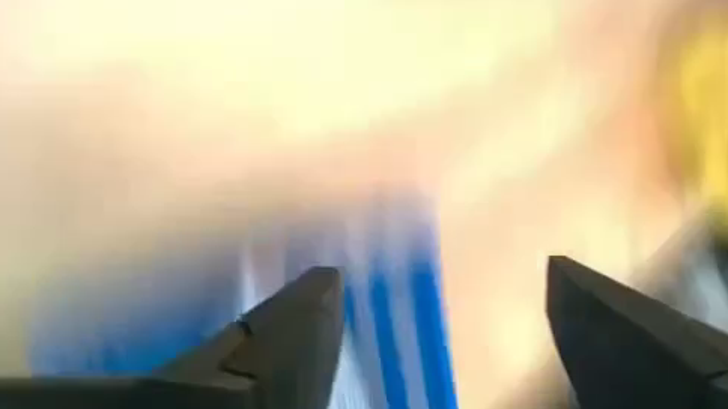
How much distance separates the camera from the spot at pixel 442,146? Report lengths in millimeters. Roughly 253 mm.
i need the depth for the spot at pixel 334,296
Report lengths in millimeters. Maybe 93 mm.
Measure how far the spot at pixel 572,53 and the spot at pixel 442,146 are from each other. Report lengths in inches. Around 4.2 in, point to point.
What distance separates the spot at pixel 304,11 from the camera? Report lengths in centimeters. About 20.3 cm.
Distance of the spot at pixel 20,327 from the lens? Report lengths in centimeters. Roughly 18.0 cm.
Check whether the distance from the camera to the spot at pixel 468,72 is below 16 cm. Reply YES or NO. NO
